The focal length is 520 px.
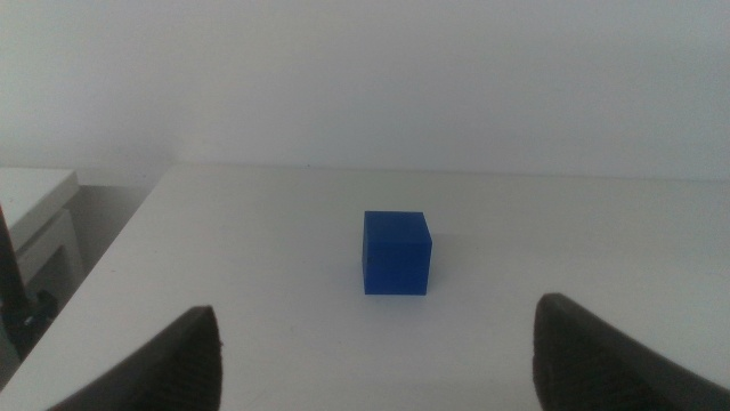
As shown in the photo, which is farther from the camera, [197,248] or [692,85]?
[692,85]

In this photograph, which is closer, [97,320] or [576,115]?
[97,320]

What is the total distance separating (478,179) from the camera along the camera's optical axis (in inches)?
24.70

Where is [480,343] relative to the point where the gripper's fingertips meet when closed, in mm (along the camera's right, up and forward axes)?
(79, -67, 250)

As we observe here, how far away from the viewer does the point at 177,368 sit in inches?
3.72

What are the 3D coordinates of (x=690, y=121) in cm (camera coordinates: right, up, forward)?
(38.6, 9.9, 61.4)

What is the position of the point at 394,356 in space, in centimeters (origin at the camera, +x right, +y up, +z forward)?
(2.0, -10.3, 35.2)

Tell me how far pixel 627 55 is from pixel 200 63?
0.47 metres

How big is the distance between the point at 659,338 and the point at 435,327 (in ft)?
0.54

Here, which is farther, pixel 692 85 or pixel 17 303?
pixel 692 85

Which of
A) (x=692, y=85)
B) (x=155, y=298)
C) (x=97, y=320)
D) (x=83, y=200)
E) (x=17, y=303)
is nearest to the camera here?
(x=97, y=320)

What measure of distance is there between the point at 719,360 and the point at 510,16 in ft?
1.24

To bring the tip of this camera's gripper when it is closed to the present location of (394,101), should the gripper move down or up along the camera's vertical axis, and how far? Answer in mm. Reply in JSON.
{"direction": "up", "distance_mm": 151}

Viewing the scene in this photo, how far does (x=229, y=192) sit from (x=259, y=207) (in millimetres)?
50

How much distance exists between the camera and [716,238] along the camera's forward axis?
524 millimetres

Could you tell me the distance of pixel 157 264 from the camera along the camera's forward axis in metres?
0.43

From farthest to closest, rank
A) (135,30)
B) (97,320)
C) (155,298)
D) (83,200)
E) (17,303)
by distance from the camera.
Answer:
1. (83,200)
2. (135,30)
3. (17,303)
4. (155,298)
5. (97,320)

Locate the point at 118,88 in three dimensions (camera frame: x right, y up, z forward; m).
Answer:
(-0.275, 0.130, 0.579)

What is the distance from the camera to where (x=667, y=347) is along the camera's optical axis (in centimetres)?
37.2

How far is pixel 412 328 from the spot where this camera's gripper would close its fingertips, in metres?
0.27

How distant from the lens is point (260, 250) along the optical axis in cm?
46.2

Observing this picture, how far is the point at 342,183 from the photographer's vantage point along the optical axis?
60.1 centimetres

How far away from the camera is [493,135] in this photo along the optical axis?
2.022 ft

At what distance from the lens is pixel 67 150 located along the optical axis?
0.61m

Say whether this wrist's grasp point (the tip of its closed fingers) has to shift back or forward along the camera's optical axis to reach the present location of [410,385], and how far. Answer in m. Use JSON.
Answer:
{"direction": "forward", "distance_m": 0.211}

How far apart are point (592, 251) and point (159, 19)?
1.630ft

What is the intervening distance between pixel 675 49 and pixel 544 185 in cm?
20.2
